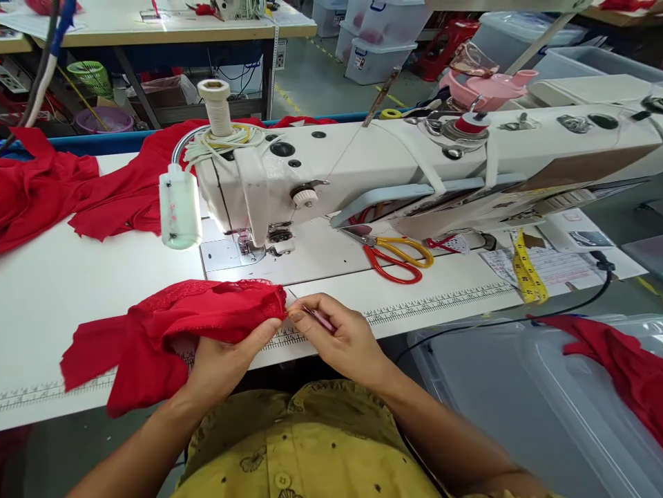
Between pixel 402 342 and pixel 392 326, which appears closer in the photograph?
pixel 392 326

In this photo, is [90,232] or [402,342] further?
[402,342]

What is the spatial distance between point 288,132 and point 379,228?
0.985ft

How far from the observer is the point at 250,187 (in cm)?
9.8

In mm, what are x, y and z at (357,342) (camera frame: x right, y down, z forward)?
(21, 116, 221)

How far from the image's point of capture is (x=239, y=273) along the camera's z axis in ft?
0.984

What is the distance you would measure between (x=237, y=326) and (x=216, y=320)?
0.087ft

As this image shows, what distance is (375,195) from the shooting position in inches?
6.82

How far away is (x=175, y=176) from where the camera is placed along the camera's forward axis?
136mm

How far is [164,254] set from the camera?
0.272 m

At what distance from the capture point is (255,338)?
0.202 meters

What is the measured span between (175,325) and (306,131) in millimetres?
250

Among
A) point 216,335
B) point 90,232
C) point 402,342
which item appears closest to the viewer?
point 216,335

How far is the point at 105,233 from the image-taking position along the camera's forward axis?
0.793ft

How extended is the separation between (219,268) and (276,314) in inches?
5.38

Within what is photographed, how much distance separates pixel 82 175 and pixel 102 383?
0.436 metres

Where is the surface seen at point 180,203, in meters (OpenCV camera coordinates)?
(-0.107, -0.045, 0.134)

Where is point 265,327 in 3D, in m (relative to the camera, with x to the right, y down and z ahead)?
(-0.067, 0.107, 0.215)

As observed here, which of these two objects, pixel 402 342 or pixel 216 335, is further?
pixel 402 342

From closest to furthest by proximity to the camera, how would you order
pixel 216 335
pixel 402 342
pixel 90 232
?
pixel 216 335
pixel 90 232
pixel 402 342

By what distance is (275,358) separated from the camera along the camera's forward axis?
0.262 m

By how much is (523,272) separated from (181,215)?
1.616 ft

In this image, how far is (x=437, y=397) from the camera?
77.9 cm
